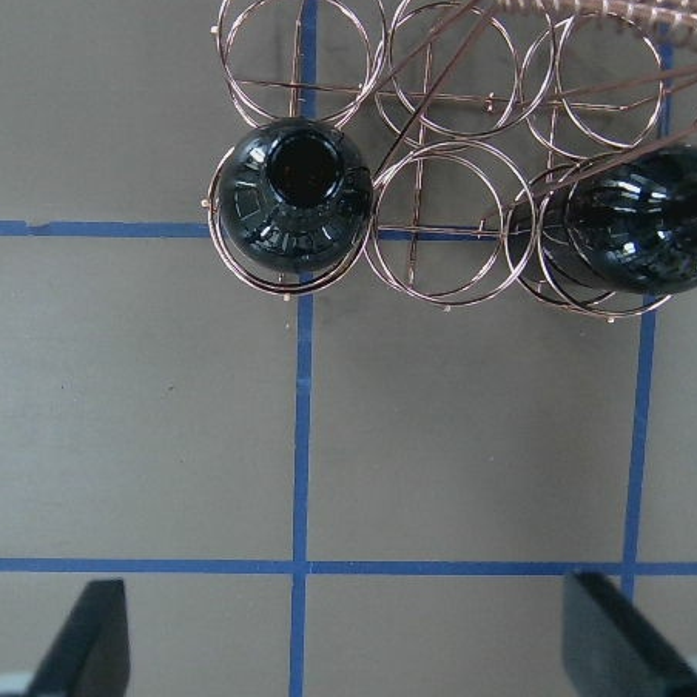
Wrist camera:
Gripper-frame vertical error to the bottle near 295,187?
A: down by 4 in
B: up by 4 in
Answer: B
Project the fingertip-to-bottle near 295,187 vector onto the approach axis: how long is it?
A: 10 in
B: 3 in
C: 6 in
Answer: B
